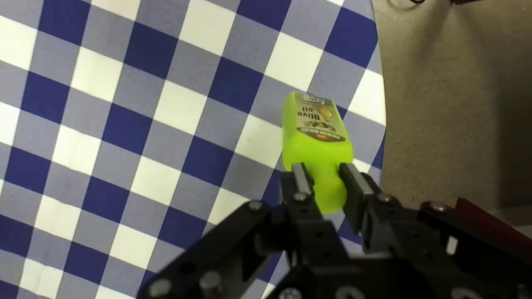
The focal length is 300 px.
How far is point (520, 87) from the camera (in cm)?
98.9
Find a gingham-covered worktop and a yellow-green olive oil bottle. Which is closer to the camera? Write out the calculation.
Gingham-covered worktop: at (166, 104), depth ~ 29.8 cm
Yellow-green olive oil bottle: at (318, 145), depth ~ 16.9 cm
Compare the depths: 16.9 < 29.8
Closer: yellow-green olive oil bottle
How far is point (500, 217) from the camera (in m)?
1.04
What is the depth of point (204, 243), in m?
0.10
